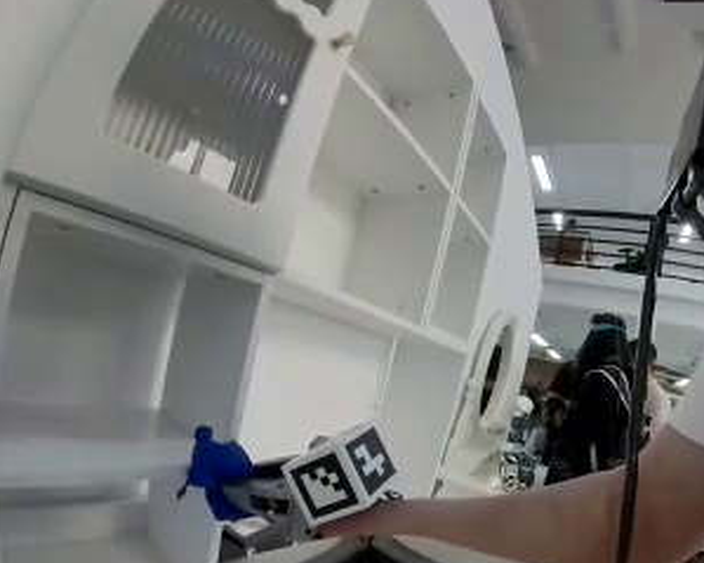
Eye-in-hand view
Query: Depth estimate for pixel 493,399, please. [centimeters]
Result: 187.3 centimeters
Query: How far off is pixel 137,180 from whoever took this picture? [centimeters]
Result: 30.2 centimeters
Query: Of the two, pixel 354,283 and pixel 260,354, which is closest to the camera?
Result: Pixel 260,354
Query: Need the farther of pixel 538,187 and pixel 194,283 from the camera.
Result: Pixel 538,187
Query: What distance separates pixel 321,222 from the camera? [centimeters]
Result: 82.3 centimeters
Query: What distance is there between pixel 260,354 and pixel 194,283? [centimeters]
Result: 24.3 centimeters
